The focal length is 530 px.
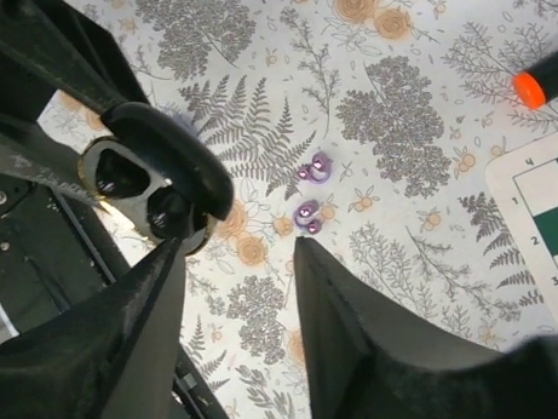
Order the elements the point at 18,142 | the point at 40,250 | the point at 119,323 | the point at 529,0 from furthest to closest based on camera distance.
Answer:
the point at 40,250 → the point at 529,0 → the point at 18,142 → the point at 119,323

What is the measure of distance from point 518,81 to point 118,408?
0.46 meters

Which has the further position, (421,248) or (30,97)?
(421,248)

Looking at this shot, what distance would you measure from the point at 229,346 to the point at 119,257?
14.6 centimetres

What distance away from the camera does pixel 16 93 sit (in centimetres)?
21.2

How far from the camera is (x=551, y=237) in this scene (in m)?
0.46

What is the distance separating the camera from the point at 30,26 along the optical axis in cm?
16.5

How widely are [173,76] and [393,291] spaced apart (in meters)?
0.30

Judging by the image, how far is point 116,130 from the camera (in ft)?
0.54

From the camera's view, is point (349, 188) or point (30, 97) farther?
point (349, 188)

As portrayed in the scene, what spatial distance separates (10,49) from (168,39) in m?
0.38

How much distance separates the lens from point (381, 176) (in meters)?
0.49

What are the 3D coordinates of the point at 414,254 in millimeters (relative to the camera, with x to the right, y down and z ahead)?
(121, 40, 484)

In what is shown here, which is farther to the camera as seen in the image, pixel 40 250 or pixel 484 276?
pixel 40 250

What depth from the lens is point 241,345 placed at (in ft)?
1.69

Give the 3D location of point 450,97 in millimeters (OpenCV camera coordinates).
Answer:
(153, -100, 474)

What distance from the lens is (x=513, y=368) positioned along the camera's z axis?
0.124 ft

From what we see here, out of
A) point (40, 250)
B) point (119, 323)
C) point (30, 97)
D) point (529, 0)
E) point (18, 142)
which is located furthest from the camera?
point (40, 250)

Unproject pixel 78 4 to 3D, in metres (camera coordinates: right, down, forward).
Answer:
(-0.218, -0.222, 0.541)

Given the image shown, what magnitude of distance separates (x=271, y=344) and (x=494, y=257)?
0.22m

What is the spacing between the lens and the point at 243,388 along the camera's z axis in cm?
51.6

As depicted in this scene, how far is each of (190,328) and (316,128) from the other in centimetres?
23.3

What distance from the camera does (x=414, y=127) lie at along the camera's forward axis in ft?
1.58
